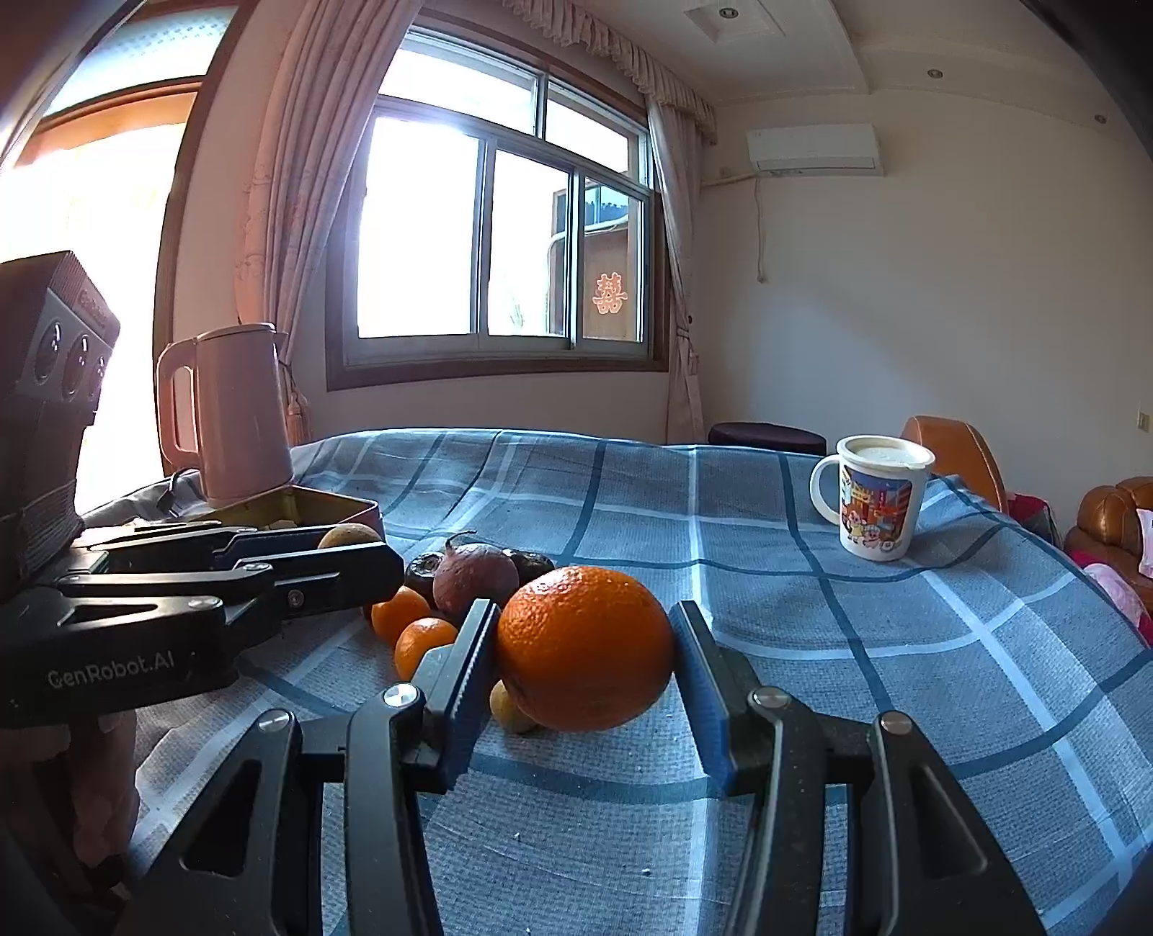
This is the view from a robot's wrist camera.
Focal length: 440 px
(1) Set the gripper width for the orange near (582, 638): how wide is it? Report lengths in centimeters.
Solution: Maybe 4.3 cm.
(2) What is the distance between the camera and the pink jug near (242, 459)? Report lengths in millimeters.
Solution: It's about 429 mm away.
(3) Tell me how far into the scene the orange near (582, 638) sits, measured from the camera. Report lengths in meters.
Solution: 0.095 m from the camera.
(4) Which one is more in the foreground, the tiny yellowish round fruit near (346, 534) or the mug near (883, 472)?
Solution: The tiny yellowish round fruit is the nearer one.
